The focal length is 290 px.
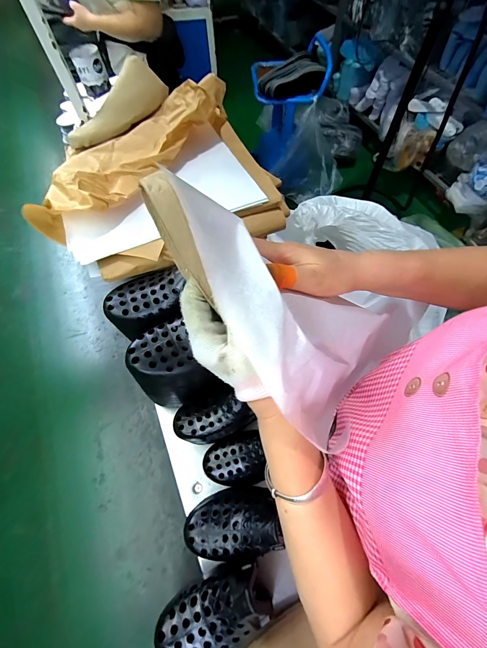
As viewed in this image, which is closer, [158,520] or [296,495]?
[296,495]

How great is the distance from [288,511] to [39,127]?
1.609 meters

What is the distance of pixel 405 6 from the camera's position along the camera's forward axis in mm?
1358

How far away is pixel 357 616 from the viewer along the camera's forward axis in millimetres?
221

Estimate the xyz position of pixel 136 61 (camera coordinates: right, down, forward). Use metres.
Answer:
(-0.197, -0.484, 0.543)

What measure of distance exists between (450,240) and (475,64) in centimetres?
71.2

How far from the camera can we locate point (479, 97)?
1361mm

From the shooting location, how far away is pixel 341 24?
1.762 m

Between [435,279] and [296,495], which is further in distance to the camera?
[435,279]

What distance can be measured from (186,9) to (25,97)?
1471 mm

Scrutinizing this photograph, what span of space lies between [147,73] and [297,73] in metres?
1.023

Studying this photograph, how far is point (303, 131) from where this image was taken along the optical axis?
1368 mm

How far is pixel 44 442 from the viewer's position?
0.598 metres

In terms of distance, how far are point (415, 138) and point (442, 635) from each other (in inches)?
78.53

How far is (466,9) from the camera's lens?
118.4cm

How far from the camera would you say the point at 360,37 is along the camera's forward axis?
1.726m

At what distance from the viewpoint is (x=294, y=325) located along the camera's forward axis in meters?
0.232

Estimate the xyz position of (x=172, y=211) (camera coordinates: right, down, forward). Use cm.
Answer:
(-5.0, -7.9, 20.6)

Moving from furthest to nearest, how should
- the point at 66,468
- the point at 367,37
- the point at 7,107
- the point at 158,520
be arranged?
the point at 367,37 > the point at 7,107 > the point at 66,468 > the point at 158,520

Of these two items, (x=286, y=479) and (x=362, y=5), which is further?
(x=362, y=5)

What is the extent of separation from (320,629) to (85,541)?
469mm

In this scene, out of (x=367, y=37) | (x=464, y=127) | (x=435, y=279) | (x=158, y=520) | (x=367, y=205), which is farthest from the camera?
(x=367, y=37)

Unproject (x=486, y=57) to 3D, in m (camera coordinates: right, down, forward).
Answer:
(0.999, -1.100, 1.213)
